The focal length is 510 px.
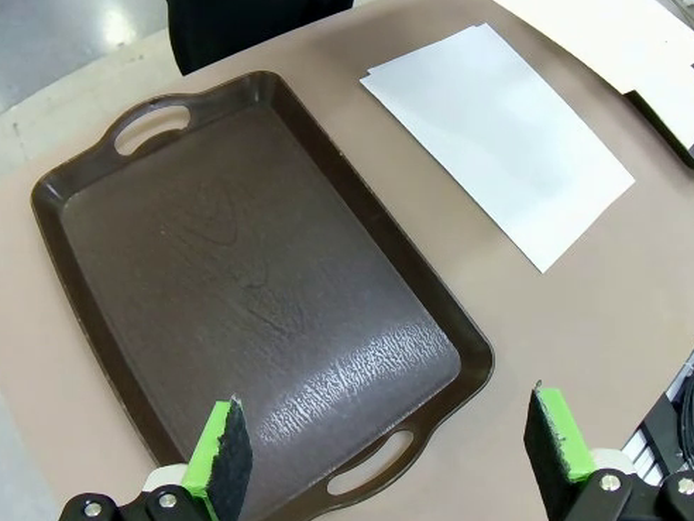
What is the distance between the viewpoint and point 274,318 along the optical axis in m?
0.440

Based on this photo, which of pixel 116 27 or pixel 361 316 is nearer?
pixel 361 316

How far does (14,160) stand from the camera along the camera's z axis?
142.8cm

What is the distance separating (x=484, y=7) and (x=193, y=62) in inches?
18.86

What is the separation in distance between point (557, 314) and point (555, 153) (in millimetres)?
203

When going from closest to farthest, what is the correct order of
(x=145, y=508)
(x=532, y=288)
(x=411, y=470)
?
(x=145, y=508), (x=411, y=470), (x=532, y=288)

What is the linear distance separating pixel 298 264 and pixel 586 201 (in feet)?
1.120

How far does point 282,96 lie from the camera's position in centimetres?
51.3

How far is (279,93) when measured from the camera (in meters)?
0.513

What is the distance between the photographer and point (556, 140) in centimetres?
57.5

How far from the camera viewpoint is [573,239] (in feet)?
1.720

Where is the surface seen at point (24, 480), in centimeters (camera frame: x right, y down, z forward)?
(-88.0, 59.7, 109.9)

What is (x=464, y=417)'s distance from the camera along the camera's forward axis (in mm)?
435

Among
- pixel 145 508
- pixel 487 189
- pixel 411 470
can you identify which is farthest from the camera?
pixel 487 189

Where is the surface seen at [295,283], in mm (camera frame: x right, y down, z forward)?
(-46, 20, 455)

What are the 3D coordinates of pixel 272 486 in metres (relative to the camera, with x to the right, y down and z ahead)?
(-0.062, 0.184, 0.386)

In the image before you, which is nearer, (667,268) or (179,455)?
(179,455)

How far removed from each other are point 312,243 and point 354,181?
0.236 feet

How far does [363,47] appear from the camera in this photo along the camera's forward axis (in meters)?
0.585

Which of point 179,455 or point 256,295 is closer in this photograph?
point 179,455

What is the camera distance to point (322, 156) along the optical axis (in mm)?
497

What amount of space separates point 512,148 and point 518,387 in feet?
0.894

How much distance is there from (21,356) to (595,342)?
0.561m
